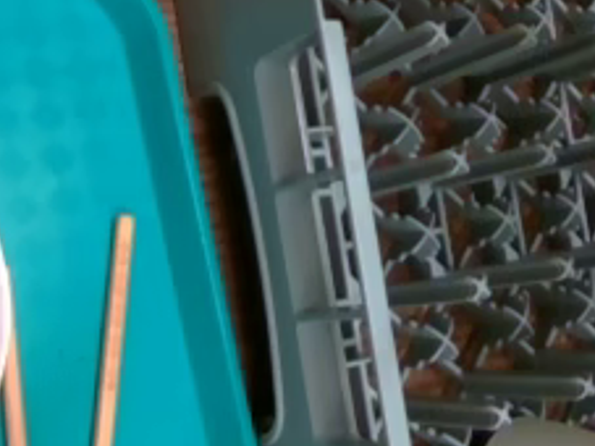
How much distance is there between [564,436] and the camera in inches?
15.04

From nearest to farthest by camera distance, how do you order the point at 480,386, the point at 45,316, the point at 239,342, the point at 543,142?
the point at 45,316
the point at 239,342
the point at 480,386
the point at 543,142

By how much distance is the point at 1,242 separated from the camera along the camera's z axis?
0.339 meters

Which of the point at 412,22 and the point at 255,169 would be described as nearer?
the point at 255,169

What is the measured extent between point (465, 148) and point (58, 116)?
0.676ft

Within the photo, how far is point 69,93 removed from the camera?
361mm

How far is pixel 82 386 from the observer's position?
0.346 m

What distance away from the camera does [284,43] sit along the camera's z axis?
329 millimetres

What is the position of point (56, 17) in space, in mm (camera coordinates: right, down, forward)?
(-99, -85, 363)

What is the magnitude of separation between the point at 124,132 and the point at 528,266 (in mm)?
213

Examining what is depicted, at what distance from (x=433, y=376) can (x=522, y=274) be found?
7.0 cm

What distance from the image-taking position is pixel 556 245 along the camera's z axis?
47.8 centimetres

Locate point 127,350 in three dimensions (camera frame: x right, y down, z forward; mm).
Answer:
(-70, 53, 358)

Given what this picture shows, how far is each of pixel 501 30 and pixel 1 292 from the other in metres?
0.306

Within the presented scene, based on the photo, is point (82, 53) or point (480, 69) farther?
point (480, 69)

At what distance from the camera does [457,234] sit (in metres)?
0.443

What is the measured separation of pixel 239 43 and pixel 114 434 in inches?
6.62

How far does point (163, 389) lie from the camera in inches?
14.31

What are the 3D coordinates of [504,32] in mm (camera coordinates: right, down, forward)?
(107, -97, 435)

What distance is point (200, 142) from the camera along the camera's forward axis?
38.5 cm

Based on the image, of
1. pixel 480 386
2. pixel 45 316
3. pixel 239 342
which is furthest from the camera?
pixel 480 386

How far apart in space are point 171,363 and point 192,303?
27 mm
